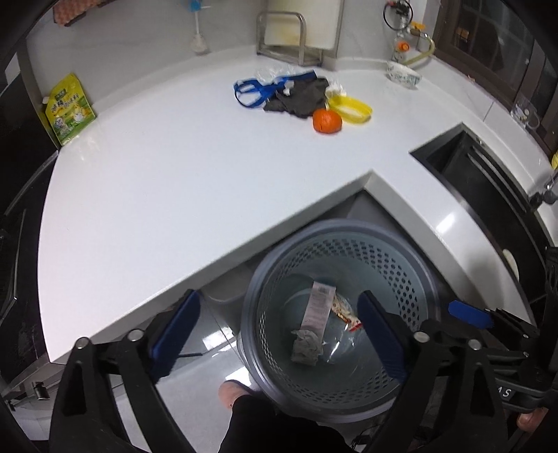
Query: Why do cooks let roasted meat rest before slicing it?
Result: Resting helps the meat keep more of its juices when it is cut.
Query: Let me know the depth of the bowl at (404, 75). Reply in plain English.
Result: 40.2 centimeters.
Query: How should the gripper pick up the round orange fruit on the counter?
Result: Close slowly around its sides with a light grip so it doesn't get squashed or roll away.
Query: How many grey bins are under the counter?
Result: There is one grey bin.
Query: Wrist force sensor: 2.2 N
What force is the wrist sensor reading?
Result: 2.2 N
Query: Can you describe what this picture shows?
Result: A kitchen with a white L-shaped counter holding a few small items, a dark sink on the right, and a grey bin with some wrappers in it below the counter, with black gripper parts at the bottom.
